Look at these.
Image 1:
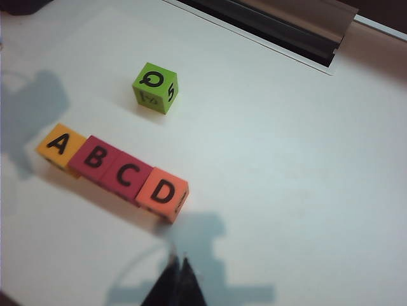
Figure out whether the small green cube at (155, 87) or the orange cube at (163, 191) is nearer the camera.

The orange cube

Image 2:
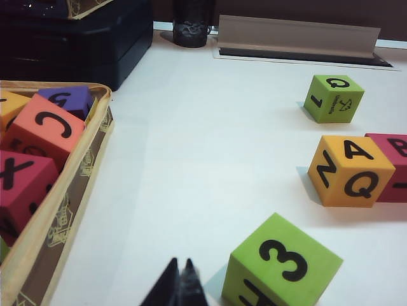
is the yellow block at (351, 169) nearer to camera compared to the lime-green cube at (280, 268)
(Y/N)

N

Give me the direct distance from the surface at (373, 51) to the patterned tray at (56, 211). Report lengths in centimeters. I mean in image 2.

Approx. 75.6 centimeters

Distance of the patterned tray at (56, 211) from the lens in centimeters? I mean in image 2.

Approx. 19.5 centimeters

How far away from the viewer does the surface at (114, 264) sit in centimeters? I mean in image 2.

Approx. 21.8 centimeters

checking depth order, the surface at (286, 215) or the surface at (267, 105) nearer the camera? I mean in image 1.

The surface at (286, 215)

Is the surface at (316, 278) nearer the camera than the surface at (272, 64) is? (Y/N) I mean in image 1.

Y

